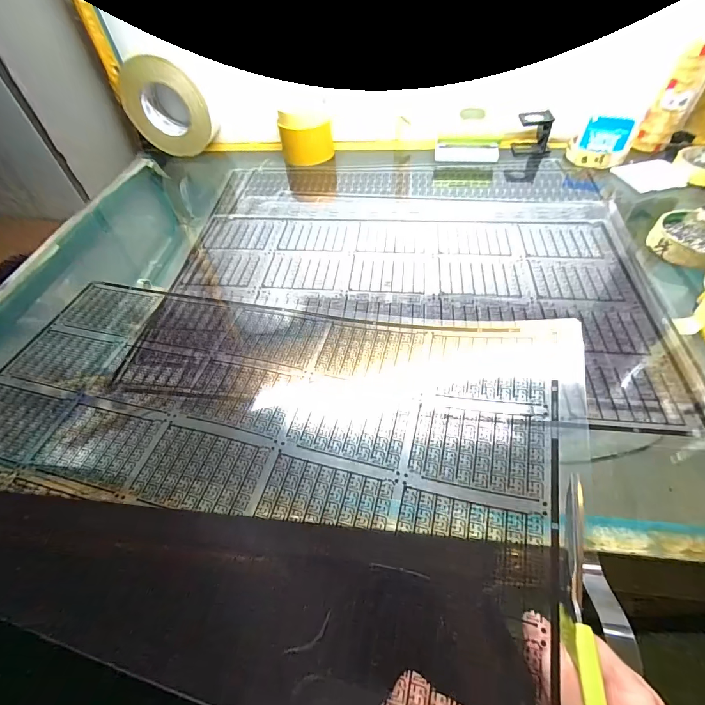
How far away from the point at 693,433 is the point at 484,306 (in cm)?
19.7

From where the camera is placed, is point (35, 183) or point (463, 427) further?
point (35, 183)

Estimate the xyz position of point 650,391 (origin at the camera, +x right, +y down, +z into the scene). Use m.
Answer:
(0.253, 0.034, 0.305)

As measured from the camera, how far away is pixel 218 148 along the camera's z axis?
2.214 feet

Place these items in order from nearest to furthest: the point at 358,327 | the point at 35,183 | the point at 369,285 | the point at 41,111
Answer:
1. the point at 358,327
2. the point at 369,285
3. the point at 41,111
4. the point at 35,183

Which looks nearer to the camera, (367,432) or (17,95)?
(367,432)

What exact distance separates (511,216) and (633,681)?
0.47m

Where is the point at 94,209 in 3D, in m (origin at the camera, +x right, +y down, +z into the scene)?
(-0.429, -0.236, 0.607)

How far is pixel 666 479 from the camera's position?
1.369 ft

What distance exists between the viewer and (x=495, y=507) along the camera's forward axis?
0.25 m

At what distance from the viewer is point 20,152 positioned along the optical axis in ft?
3.24

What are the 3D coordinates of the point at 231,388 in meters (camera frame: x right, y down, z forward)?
(-0.110, 0.033, 0.325)

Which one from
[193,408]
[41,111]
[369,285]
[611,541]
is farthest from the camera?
[41,111]

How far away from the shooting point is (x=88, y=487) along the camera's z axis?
0.28 m

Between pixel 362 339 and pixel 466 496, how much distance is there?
16.8 centimetres

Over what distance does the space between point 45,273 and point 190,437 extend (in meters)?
0.41

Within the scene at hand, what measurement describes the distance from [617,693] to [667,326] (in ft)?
1.02

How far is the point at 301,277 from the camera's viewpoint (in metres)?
0.43

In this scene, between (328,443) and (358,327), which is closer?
(328,443)

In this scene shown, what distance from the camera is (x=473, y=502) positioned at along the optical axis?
254mm

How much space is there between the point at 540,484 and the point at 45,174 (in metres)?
1.43

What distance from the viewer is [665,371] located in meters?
0.32

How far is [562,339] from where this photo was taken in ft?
0.97
